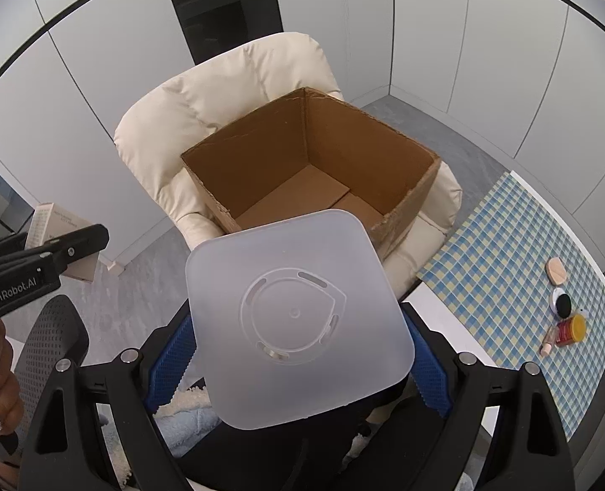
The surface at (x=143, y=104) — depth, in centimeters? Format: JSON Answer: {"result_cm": 38.5}
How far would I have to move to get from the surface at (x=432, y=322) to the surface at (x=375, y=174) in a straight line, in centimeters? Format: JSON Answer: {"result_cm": 28.4}
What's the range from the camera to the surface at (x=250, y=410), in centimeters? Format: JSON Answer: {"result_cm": 8.2}
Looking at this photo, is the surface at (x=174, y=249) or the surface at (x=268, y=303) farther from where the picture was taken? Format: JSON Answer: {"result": "surface at (x=174, y=249)"}
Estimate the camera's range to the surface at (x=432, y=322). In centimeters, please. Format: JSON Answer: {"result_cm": 38.7}
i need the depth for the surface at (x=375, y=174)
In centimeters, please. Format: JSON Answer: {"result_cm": 46.4}
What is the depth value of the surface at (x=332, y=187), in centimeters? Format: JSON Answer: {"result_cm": 57.5}
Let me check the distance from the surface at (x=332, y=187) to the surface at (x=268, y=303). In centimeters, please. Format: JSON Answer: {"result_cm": 50.7}
